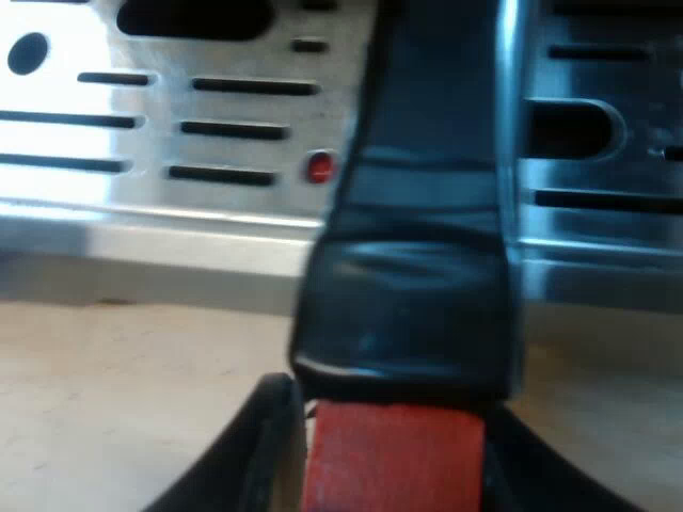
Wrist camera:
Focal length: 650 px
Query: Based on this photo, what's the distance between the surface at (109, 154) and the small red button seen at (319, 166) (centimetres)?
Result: 6.9
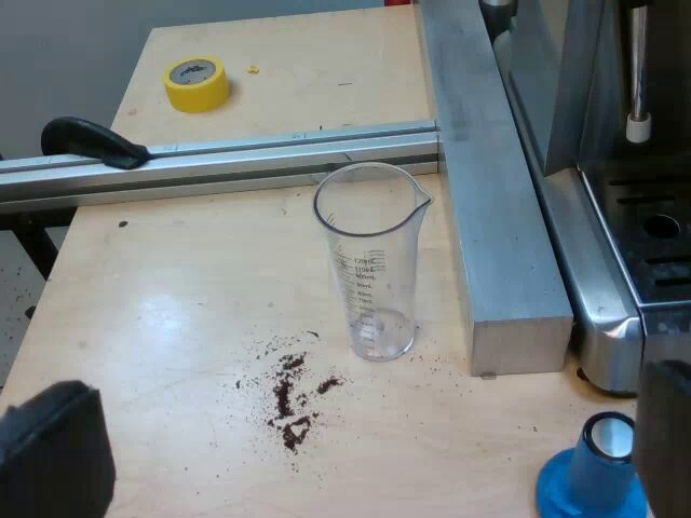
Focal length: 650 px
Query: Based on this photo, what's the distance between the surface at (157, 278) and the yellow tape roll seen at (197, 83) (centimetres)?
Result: 21.6
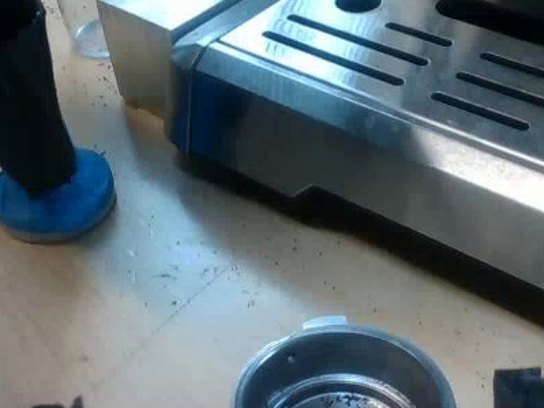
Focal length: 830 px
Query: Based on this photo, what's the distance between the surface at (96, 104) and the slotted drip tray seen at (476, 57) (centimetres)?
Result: 19.4
